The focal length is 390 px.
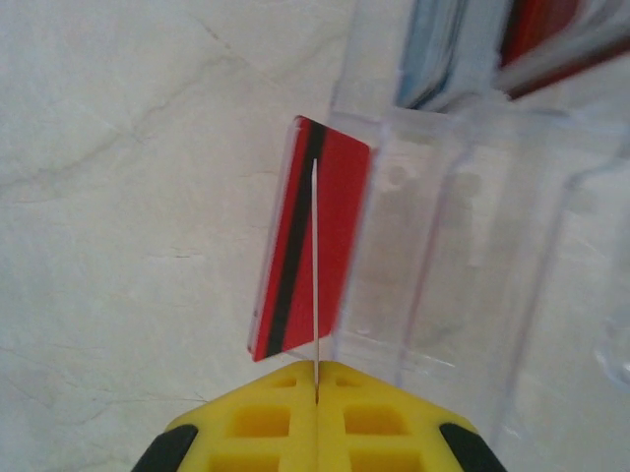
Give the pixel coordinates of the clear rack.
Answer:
(463,225)

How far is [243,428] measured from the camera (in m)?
0.071

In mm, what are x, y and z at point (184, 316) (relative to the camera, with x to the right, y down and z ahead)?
(-69, 43, 210)

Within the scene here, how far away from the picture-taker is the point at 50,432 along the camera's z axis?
24.5 cm

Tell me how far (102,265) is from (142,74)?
0.109m

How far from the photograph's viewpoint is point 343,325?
18.6 centimetres

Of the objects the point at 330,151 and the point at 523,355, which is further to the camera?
the point at 523,355

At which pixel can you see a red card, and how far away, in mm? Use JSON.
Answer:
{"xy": [321, 246], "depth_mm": 152}

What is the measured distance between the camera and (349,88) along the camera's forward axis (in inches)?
6.94

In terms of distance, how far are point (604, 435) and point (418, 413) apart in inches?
5.88

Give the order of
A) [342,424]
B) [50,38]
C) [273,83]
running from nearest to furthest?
[342,424] → [273,83] → [50,38]

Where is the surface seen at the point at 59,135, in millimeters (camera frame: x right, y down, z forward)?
(-146, -60, 224)

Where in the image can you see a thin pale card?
[315,275]

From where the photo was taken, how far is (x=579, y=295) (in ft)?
0.518

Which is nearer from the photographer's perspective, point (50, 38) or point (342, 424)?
point (342, 424)

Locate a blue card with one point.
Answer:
(433, 49)

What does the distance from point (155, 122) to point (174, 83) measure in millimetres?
23

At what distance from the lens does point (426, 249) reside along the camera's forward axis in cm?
17.3

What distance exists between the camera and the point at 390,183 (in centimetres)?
17.5

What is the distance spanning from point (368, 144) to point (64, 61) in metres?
0.182

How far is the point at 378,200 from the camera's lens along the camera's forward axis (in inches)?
6.96
